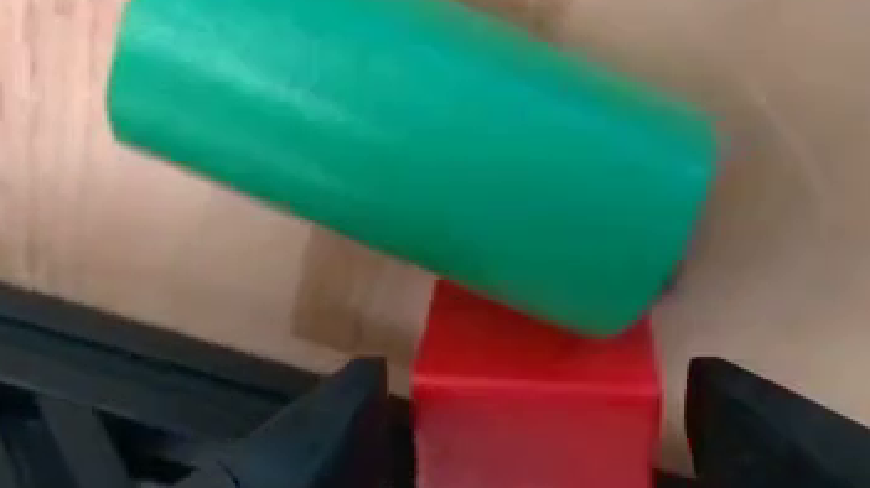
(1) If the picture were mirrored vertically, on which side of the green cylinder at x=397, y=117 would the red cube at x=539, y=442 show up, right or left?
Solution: Right.
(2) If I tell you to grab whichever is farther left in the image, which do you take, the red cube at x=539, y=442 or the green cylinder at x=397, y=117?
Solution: The green cylinder.
